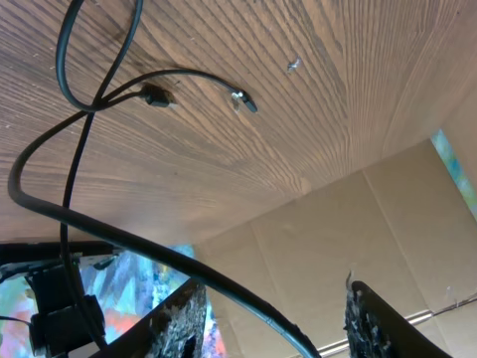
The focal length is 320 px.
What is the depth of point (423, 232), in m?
0.912
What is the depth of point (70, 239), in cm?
51.3
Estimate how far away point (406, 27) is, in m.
0.317
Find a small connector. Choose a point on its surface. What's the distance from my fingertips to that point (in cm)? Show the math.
Where the fingertips would meet: at (277, 293), depth ≈ 9.5 cm
Small connector: at (158, 97), depth ≈ 25.8 cm
Forward = object depth − fingertip depth = 25.8 − 9.5 = 16.3 cm
Right of the fingertips ≈ -9.7 cm
Down from the fingertips ≈ -9.9 cm
Distance = √(forward² + right² + down²) = √(16.3² + (-9.7)² + (-9.9)²) = 21.4 cm
